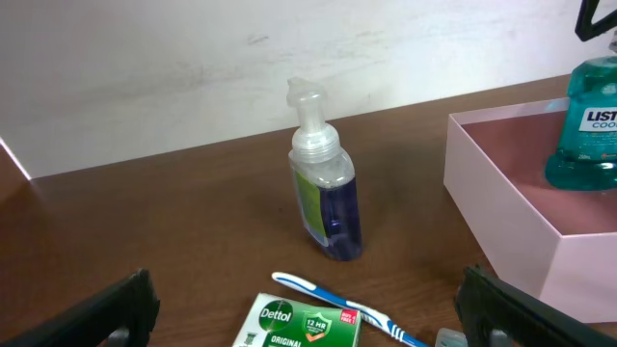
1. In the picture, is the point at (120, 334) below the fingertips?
Yes
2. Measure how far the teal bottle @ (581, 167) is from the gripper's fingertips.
363 mm
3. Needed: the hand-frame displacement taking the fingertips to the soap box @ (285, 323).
Left 17 mm; down 132 mm; forward 91 mm
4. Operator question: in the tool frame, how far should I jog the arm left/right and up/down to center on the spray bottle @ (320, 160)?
Right 9 mm; down 30 mm
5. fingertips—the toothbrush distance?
212 mm
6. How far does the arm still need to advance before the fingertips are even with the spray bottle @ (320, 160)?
165 mm
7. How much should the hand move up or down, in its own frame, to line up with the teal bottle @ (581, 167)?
Down 62 mm
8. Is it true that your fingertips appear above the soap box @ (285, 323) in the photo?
Yes
